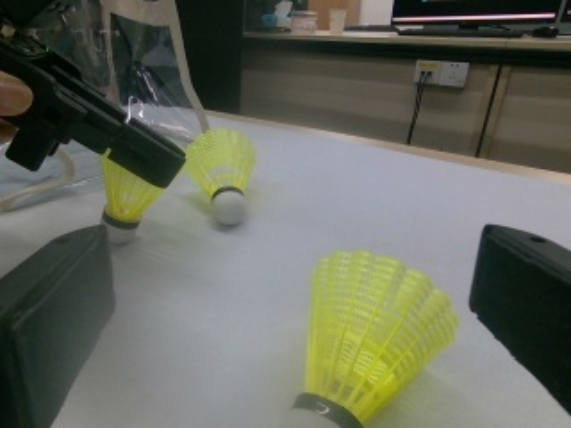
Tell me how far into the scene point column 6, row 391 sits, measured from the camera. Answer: 5.2 cm.
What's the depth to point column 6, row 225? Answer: 28.8 cm.
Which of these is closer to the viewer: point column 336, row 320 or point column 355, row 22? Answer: Point column 336, row 320.
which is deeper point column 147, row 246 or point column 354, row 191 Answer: Point column 354, row 191.
